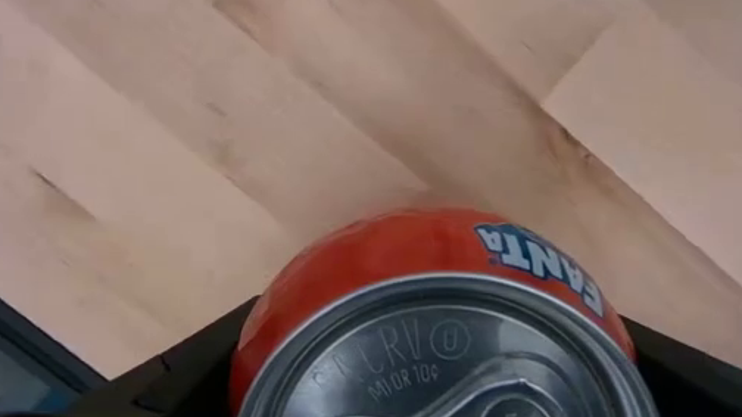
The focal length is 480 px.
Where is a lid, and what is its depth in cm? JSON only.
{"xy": [446, 388], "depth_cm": 6.2}
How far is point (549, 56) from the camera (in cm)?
16.1
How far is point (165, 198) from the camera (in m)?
0.18
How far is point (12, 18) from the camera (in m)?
0.17
